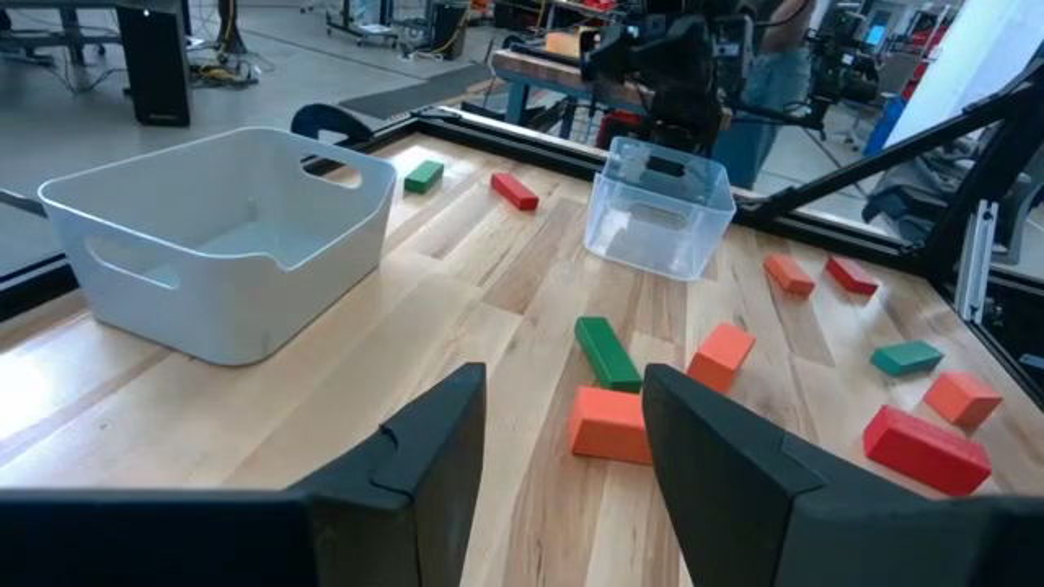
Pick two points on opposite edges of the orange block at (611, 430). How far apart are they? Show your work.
True span: about 3.8 cm
Endpoints: (608, 457), (617, 392)
Span in the image = sqrt((617 - 608)^2 + (457 - 392)^2) = 66 px
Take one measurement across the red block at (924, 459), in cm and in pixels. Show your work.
True span: about 3.7 cm
Endpoints: (916, 478), (938, 427)
Span in the image = sqrt((938 - 916)^2 + (478 - 427)^2) = 56 px
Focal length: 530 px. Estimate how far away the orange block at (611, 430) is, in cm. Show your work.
Depth = focal length * true span / span in the image = 530 * 3.8 / 66 = 30.5 cm
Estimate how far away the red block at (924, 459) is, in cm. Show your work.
Depth = focal length * true span / span in the image = 530 * 3.7 / 56 = 35.0 cm
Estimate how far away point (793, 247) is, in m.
0.685
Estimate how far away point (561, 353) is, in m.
0.393
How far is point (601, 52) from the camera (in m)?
0.532
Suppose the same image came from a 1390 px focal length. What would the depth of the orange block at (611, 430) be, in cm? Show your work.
Depth = focal length * true span / span in the image = 1390 * 3.8 / 66 = 80.0 cm
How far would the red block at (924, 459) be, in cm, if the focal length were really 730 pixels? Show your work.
Depth = focal length * true span / span in the image = 730 * 3.7 / 56 = 48.2 cm
